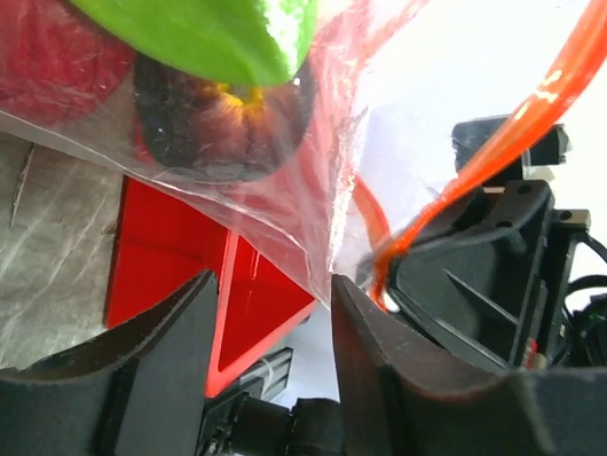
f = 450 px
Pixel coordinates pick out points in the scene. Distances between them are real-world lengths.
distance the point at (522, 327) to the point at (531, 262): 3.1 cm
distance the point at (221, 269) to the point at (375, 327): 14.3 cm
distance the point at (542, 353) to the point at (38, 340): 24.0 cm
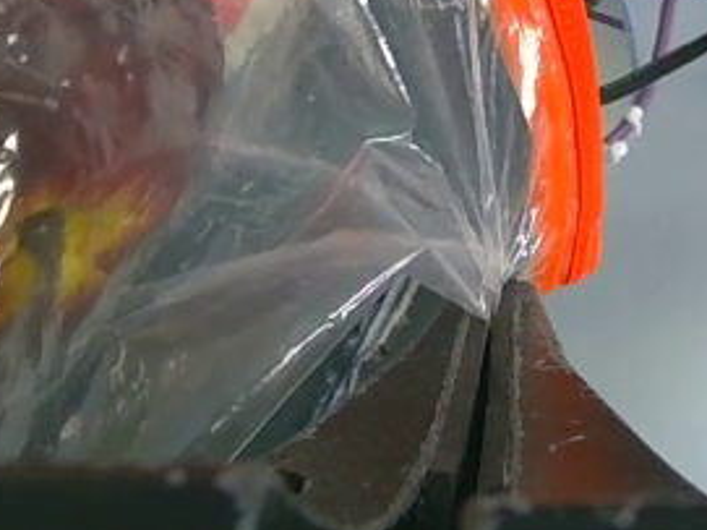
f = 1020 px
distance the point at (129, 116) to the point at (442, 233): 4.7 cm
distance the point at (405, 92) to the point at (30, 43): 4.8 cm
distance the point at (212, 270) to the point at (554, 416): 5.8 cm
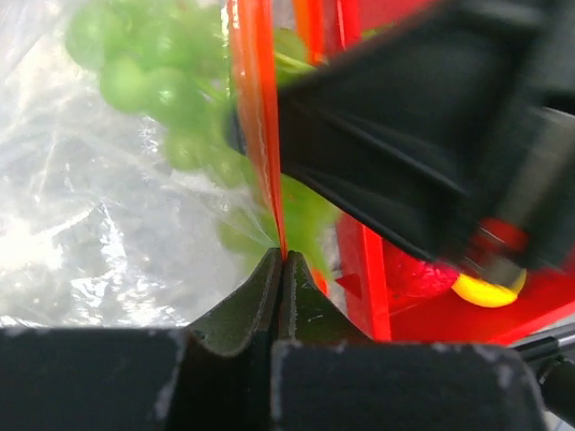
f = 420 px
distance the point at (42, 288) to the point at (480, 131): 27.9 cm
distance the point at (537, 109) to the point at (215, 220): 25.0 cm
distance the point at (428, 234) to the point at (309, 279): 3.5 cm
